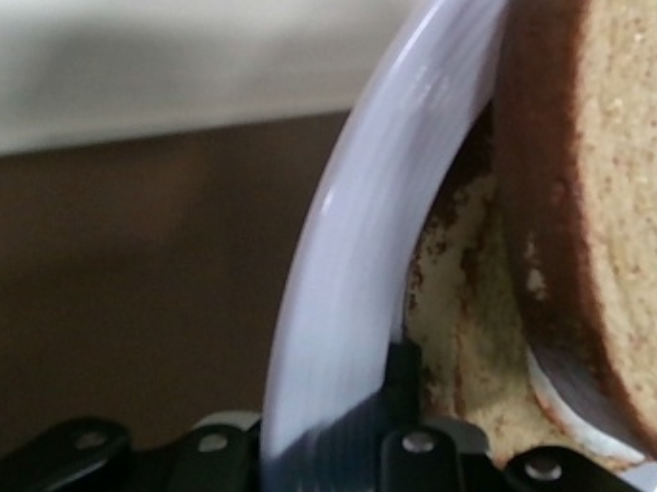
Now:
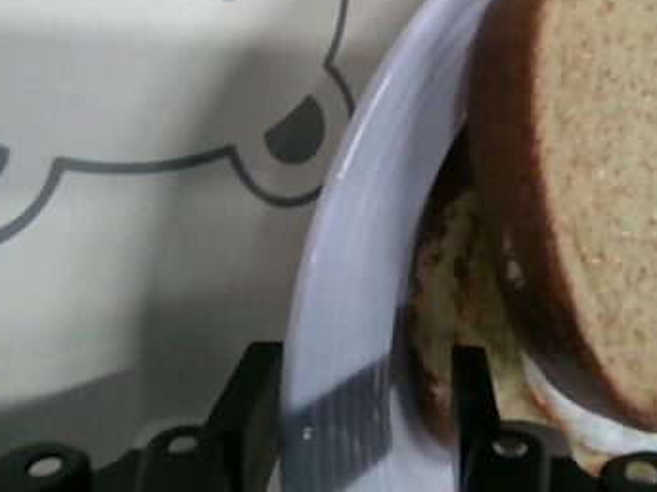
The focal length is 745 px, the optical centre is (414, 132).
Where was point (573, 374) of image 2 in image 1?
moved
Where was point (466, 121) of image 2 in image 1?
moved
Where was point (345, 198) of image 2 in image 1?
moved
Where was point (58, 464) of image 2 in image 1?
on the gripper
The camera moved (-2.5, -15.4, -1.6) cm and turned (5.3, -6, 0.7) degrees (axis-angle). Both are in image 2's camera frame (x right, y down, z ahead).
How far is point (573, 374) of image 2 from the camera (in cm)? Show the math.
In image 1: it moved, so can't triangulate
Depth ≈ 15.4 cm
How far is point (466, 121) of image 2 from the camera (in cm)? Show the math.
In image 1: it moved, so can't triangulate
Depth ≈ 16.6 cm
